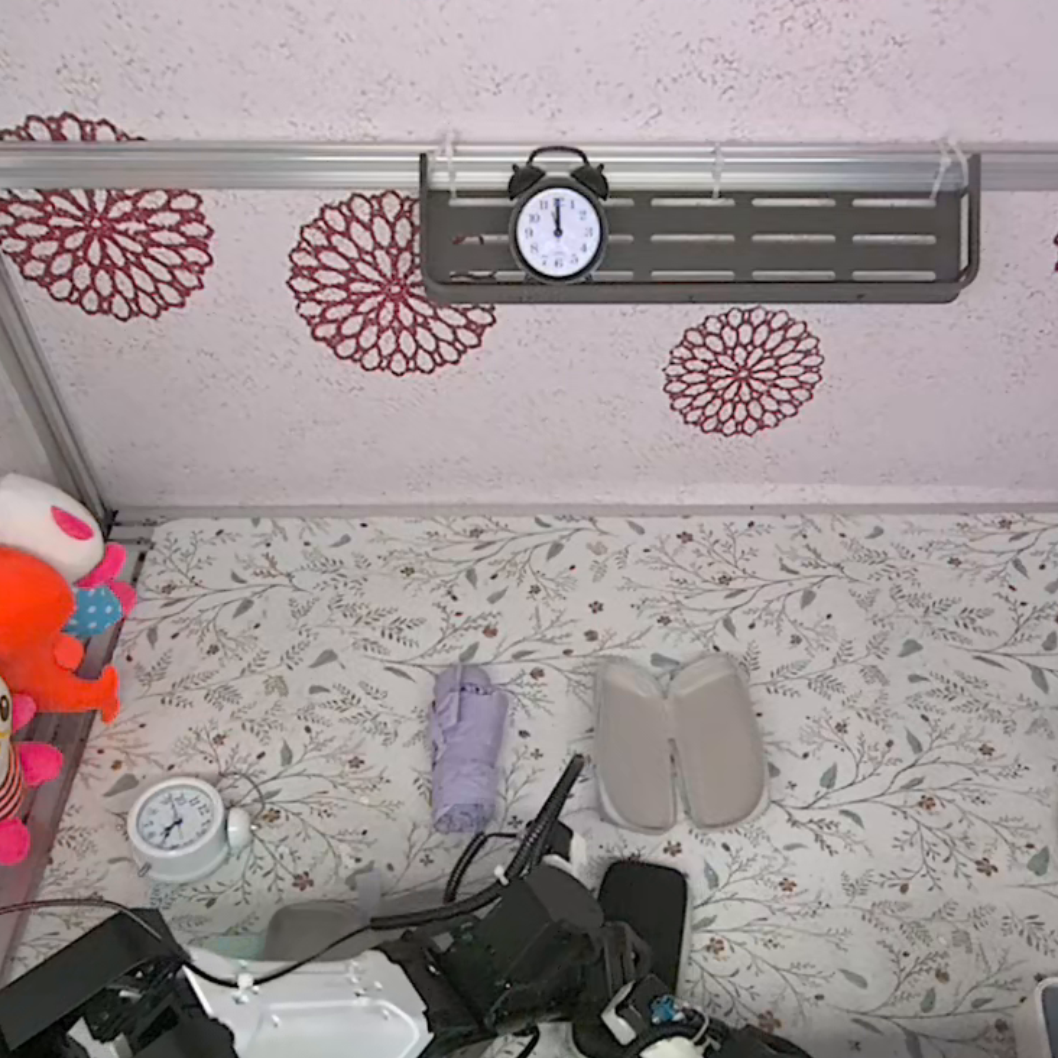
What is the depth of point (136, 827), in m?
0.936
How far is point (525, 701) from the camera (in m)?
1.078
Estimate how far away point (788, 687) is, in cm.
109.2
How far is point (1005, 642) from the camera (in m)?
1.129
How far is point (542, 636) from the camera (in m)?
1.130
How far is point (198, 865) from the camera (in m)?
0.947
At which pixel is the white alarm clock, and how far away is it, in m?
(179, 827), 0.946 m
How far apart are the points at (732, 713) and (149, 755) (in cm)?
56.5
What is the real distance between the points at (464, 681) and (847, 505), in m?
0.535
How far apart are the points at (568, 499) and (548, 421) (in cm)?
11.6
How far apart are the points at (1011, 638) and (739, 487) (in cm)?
34.8
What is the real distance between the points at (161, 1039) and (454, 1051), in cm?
23.5
